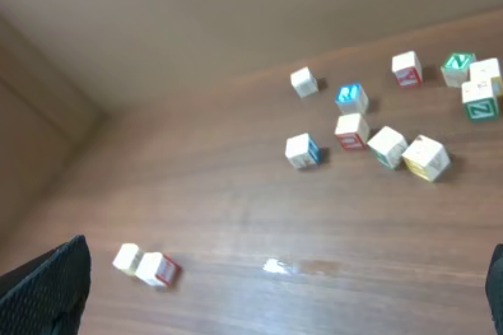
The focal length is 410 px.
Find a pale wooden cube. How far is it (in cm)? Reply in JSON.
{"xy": [427, 159], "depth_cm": 40.3}
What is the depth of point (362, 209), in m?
0.438
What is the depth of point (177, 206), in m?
0.616
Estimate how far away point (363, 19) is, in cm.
64.0
